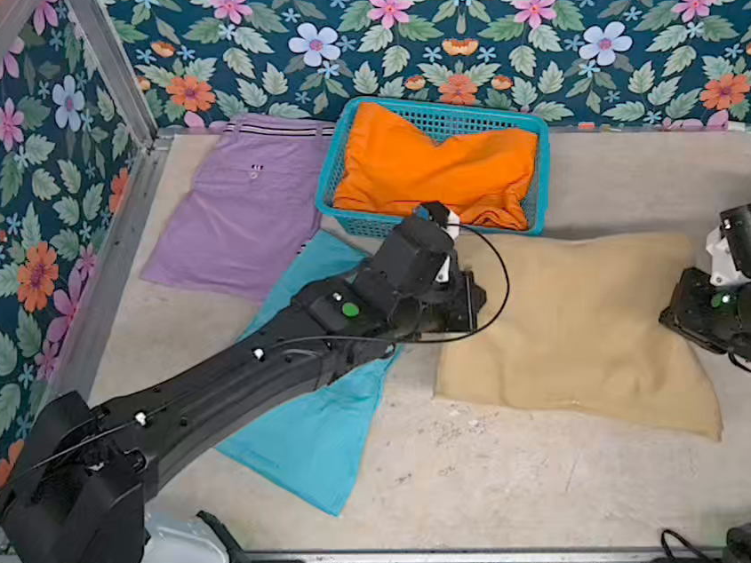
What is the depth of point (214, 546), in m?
0.63
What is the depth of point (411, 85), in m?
1.19
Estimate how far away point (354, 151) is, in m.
1.08
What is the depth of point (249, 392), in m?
0.50
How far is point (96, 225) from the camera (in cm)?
111.4
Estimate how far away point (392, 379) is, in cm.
92.3
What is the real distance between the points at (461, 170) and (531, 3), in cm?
29.9
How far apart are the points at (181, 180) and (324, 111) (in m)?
0.29
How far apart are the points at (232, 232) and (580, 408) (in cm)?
61.3
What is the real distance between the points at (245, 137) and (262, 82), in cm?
10.5
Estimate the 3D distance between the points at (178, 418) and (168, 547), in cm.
16.1
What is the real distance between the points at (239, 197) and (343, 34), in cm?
33.1
